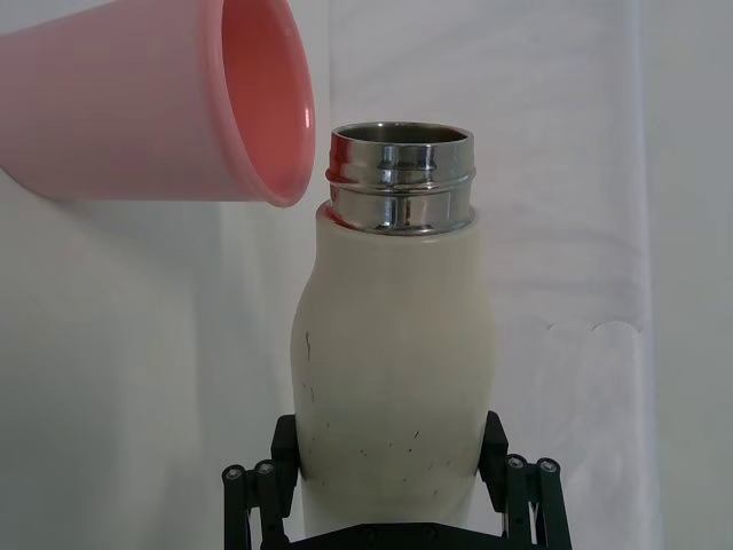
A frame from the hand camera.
1. From the camera's point of view, is pixel (715, 160) more than 300 millimetres away? Yes or no?
yes
2. Checking: how far is pixel (510, 221) from my camera right now? A rough figure will do.
425 millimetres
3. Is the camera more than 53 millimetres away from the thermos seen at (396, 378)? Yes or no?
yes
